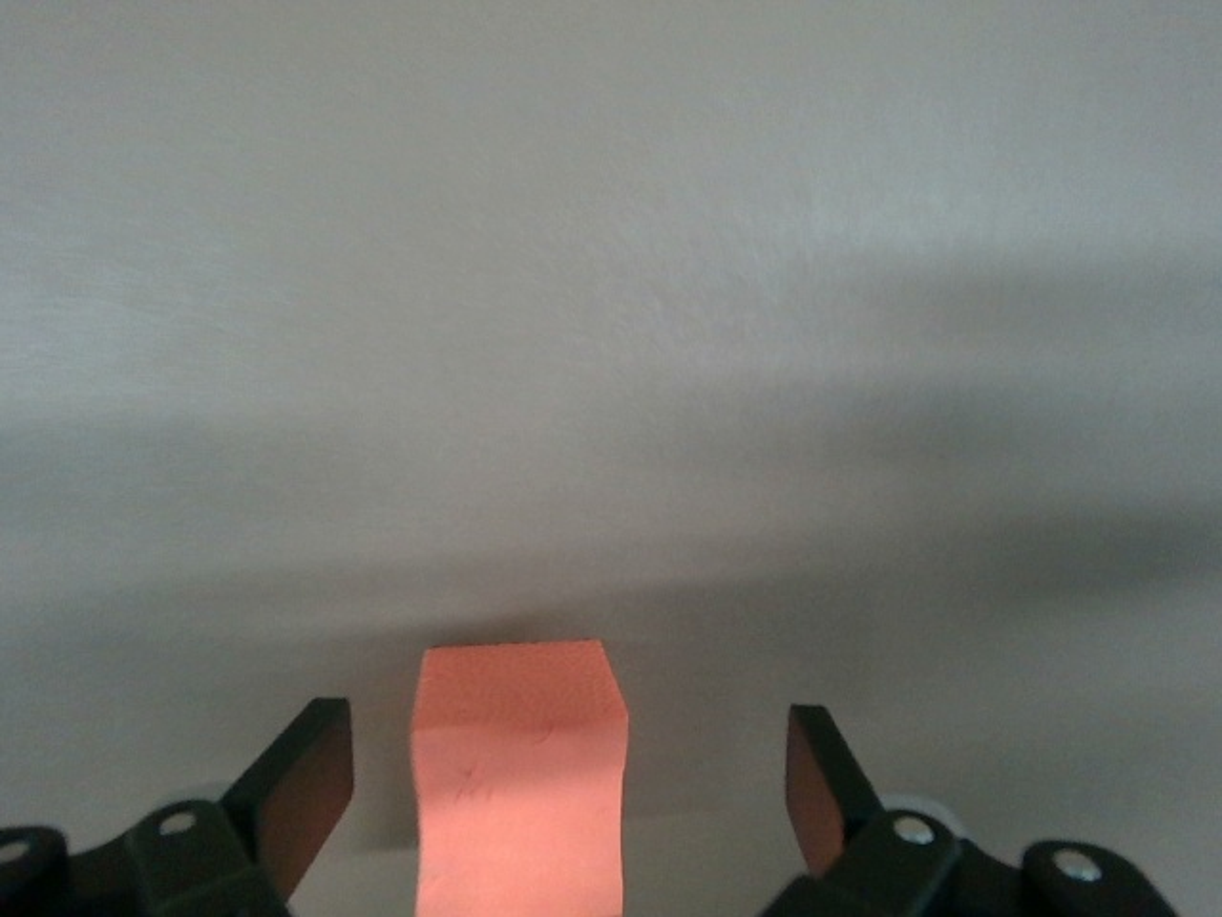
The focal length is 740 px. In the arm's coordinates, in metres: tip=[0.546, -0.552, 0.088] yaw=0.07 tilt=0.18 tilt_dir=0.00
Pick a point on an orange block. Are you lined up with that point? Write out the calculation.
Orange block: pixel (520, 725)
Going straight down, the gripper lands at: (540, 625)
Gap right in the image ≈ -0.010 m
Gap up in the image ≈ -0.008 m
Image right, in the arm's axes = (cos(yaw), sin(yaw)) = (cos(0.07), sin(0.07)) = (0.998, 0.070)
Image up, in the arm's axes = (-sin(yaw), cos(yaw)) = (-0.070, 0.998)
Move = gap right × image right + gap up × image up = -0.010 × (0.998, 0.070) + (-0.008) × (-0.070, 0.998) = (-0.009, -0.009) m
New position = tip + move = (0.546, -0.552) + (-0.009, -0.009) = (0.537, -0.561) m
Length of the move = √((-0.009)² + (-0.009)²) = 0.013 m
Lined up (within 0.02 m)? 0.013 < 0.02, so yes
